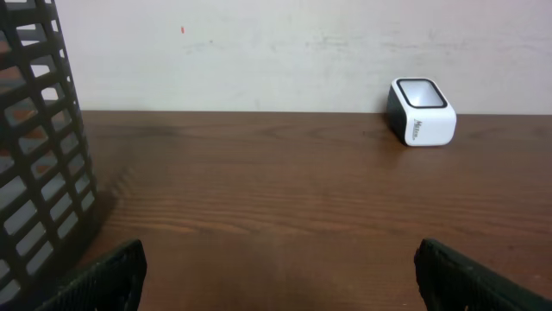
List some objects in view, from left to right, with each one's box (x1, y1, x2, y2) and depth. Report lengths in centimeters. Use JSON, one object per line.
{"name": "dark gray plastic basket", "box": [0, 0, 97, 307], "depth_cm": 23.9}
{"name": "white cube speaker", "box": [387, 78, 456, 146], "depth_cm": 46.7}

